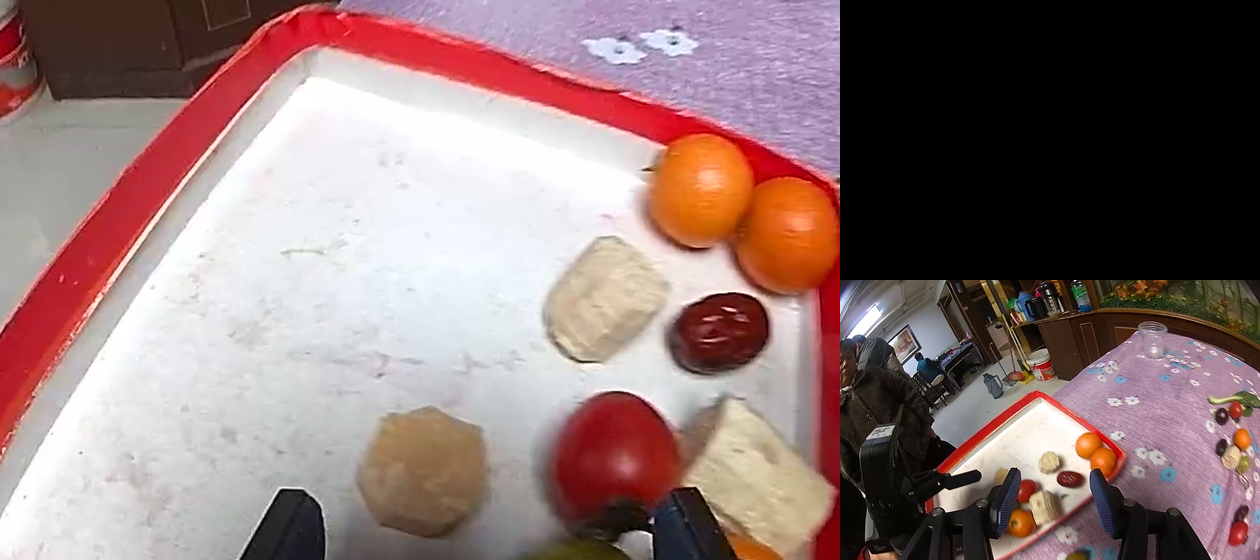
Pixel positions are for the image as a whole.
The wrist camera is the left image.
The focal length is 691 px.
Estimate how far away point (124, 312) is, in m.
0.176
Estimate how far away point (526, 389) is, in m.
0.178
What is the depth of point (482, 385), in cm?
17.7
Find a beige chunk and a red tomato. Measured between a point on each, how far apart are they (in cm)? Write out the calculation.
Beige chunk: pixel (423, 472), depth ≈ 14.2 cm
Red tomato: pixel (614, 458), depth ≈ 14.1 cm
Gap across the image ≈ 4.0 cm
Depth gap = 14.2 − 14.1 = 0.1 cm
Total distance = √(gap across the image² + depth gap²) = √(4.0² + 0.1²) = 4.0 cm
